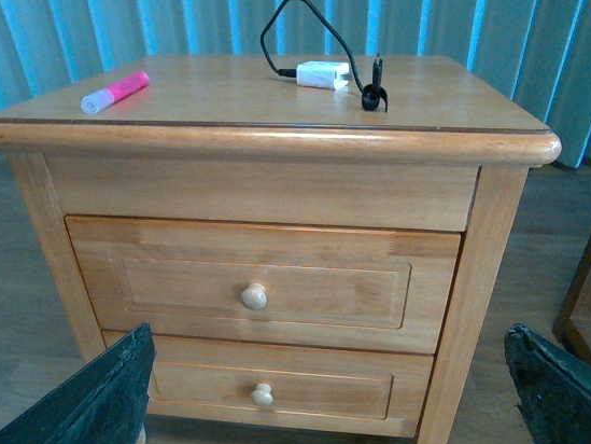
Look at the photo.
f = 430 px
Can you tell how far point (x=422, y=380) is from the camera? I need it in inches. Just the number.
19.3

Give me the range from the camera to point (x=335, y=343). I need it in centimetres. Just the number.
47.3

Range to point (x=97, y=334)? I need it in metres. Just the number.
0.503

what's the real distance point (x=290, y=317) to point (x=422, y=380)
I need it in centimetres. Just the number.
17.6

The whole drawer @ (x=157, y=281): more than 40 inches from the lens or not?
no

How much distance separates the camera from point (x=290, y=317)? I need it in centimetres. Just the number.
46.0

